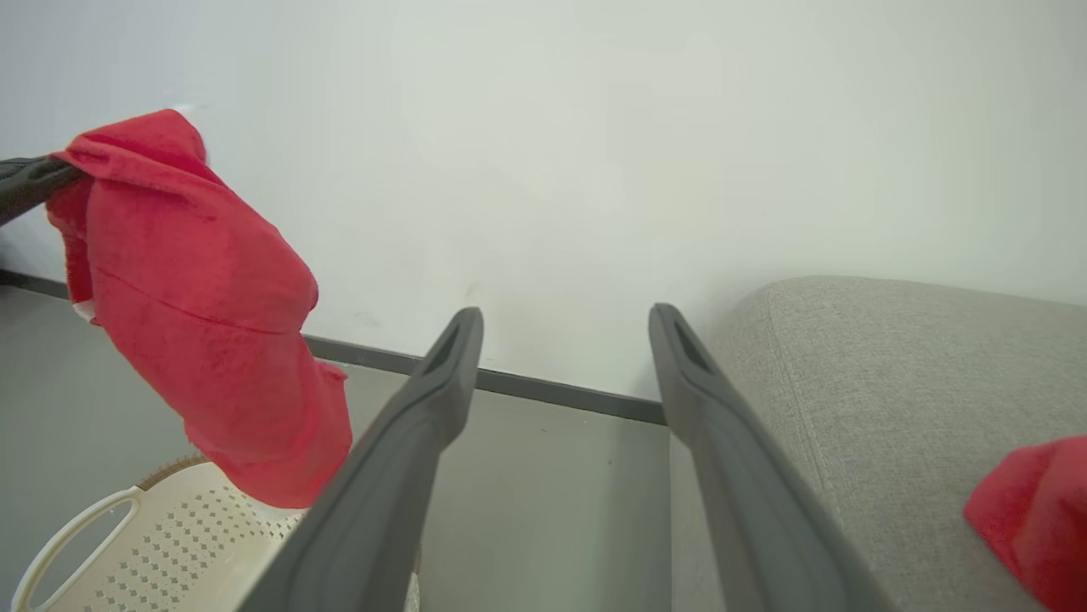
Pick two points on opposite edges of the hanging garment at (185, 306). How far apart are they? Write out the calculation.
Actual size ≈ 10.2 cm
Edge pixels: (126, 359), (276, 228)
Apparent size = sqrt((276 - 126)^2 + (359 - 228)^2) = 199 px
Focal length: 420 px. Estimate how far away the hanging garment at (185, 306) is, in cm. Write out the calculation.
Depth = focal length * actual size / apparent size = 420 * 10.2 / 199 = 21.5 cm
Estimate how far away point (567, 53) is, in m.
0.344
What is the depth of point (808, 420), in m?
0.236
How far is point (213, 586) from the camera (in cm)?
41.8
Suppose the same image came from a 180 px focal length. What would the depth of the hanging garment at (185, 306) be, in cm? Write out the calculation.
Depth = focal length * actual size / apparent size = 180 * 10.2 / 199 = 9.2 cm
